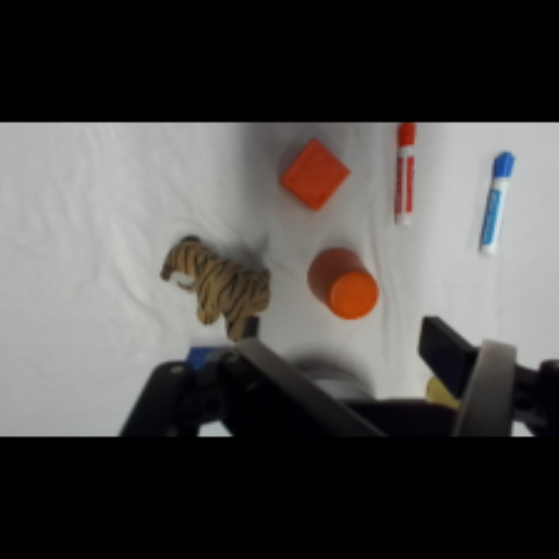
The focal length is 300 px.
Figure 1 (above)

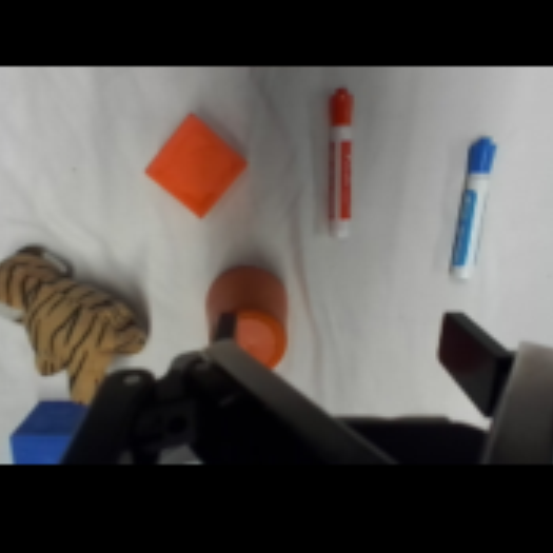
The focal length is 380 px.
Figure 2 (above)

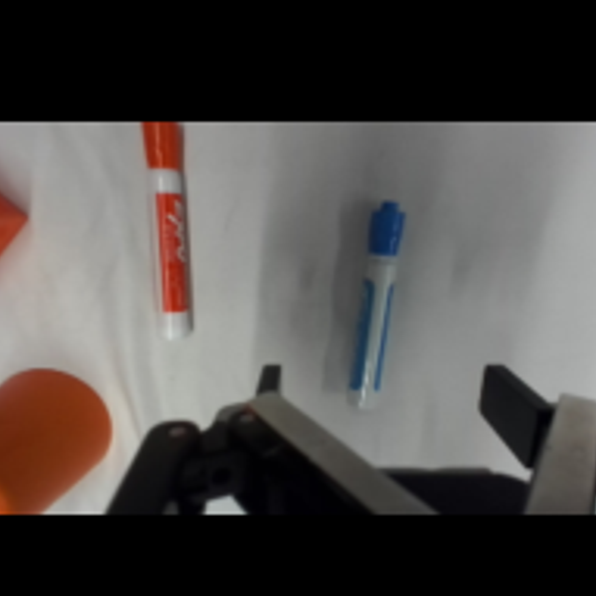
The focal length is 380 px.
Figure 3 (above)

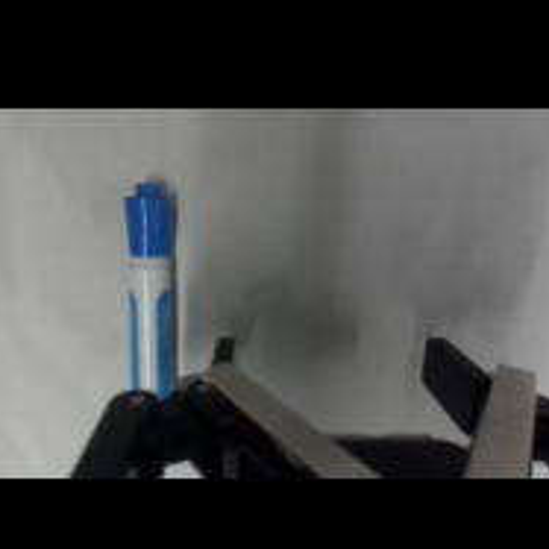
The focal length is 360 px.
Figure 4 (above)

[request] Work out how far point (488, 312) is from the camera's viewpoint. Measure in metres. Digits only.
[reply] 0.179
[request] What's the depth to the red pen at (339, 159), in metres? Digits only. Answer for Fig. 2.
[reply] 0.324
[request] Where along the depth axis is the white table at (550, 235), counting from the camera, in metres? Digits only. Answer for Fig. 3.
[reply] 0.229
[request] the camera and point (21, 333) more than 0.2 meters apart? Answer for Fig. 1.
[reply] Yep.
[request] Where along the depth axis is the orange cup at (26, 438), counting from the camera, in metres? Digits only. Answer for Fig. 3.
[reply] 0.190
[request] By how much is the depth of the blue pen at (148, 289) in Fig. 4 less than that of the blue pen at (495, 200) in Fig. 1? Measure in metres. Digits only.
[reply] 0.242
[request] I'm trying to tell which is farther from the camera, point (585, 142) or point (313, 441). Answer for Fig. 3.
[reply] point (585, 142)
